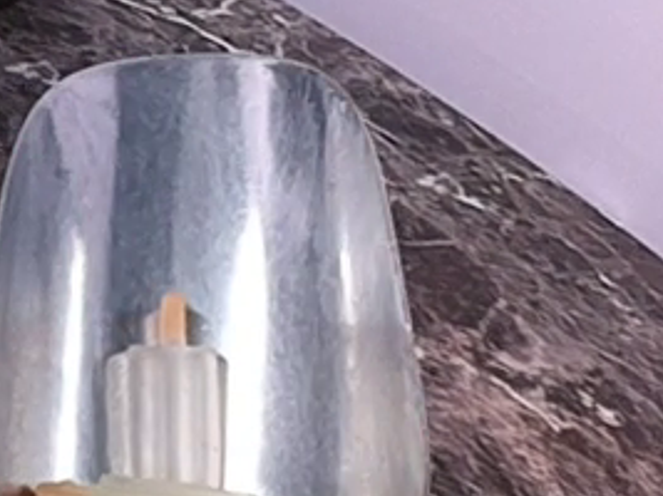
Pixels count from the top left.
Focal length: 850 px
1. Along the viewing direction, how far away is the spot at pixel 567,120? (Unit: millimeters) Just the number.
583
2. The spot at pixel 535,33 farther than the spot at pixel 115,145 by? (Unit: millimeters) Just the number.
452
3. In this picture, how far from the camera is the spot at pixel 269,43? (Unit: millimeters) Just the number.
577
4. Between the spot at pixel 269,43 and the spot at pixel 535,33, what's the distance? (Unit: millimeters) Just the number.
185
